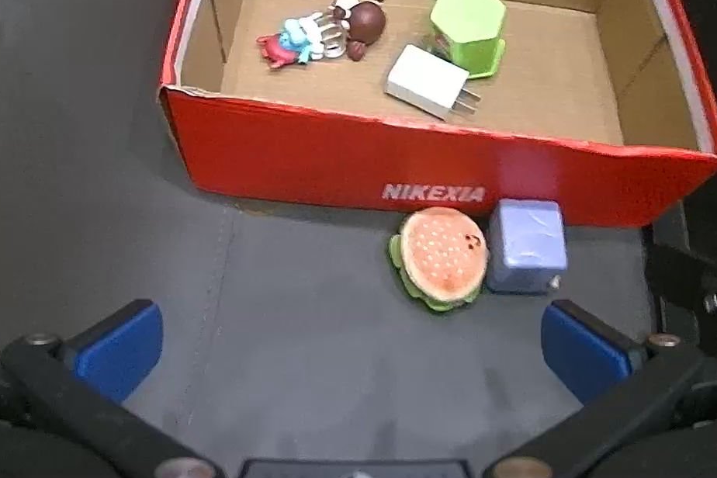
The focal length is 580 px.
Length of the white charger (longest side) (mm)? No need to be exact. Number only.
70
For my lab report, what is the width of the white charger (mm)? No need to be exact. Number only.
40
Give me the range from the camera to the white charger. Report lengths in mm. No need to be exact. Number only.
397
